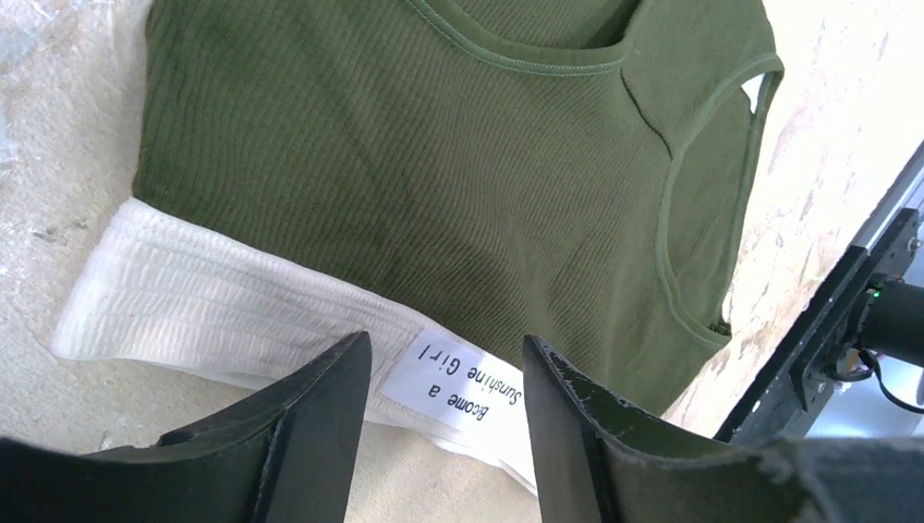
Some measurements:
Question: So how far away from us is the garment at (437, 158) in this picture (centimetres)? Return JSON.
Answer: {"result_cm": 14.9}

